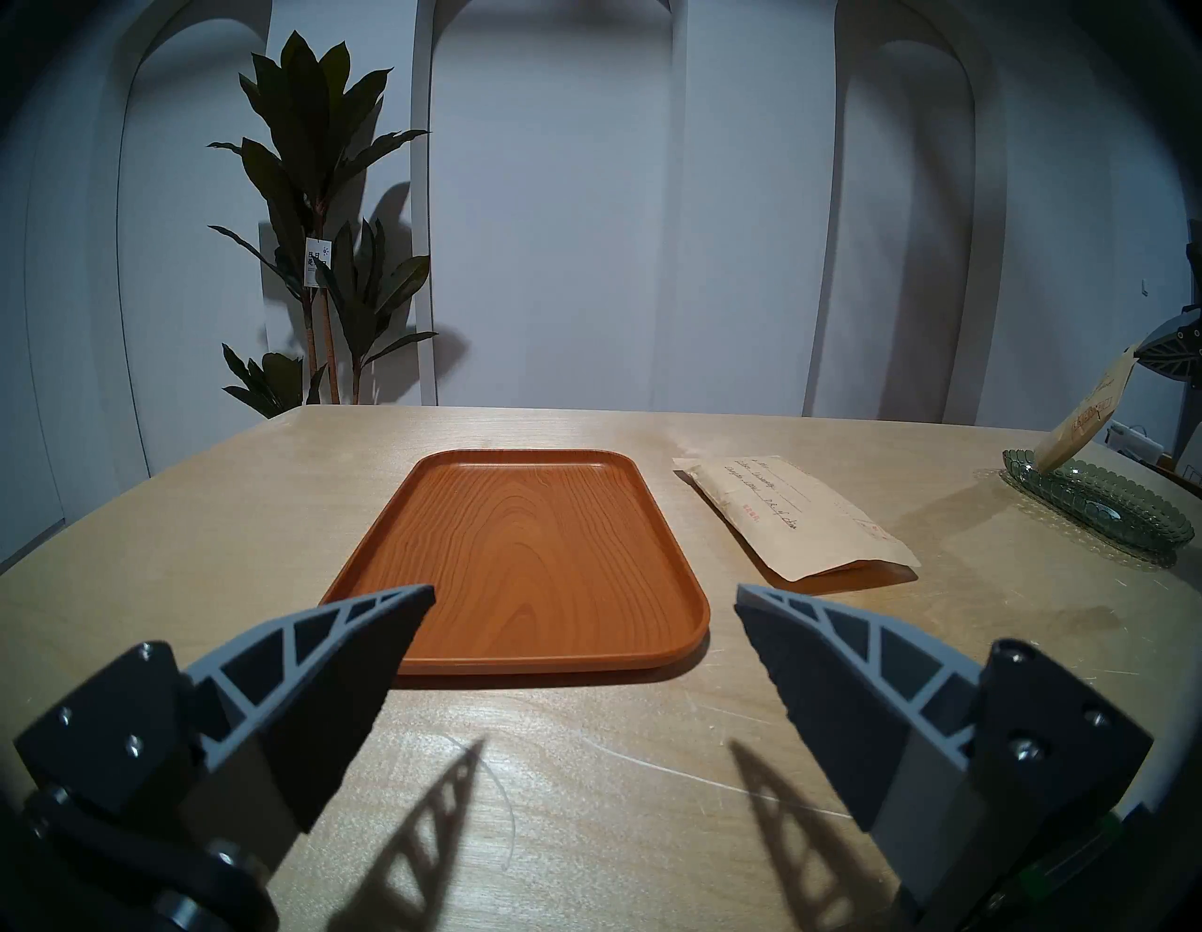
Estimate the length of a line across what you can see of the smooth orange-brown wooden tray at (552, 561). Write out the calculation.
Physical size ≈ 17.3 cm
Opposite edges: (345, 564), (684, 558)
Size in pixels = √((684 − 345)² + (564 − 558)²) = 339 px
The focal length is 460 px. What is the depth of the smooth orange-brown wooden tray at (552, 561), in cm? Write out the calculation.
Depth = focal length × physical size ÷ size in pixels = 460 × 17.3 ÷ 339 = 23.5 cm
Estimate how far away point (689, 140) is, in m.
1.287
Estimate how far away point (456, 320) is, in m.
1.568
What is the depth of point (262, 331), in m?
1.523
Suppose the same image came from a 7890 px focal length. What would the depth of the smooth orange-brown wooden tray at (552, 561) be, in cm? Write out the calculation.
Depth = focal length × physical size ÷ size in pixels = 7890 × 17.3 ÷ 339 = 402.6 cm
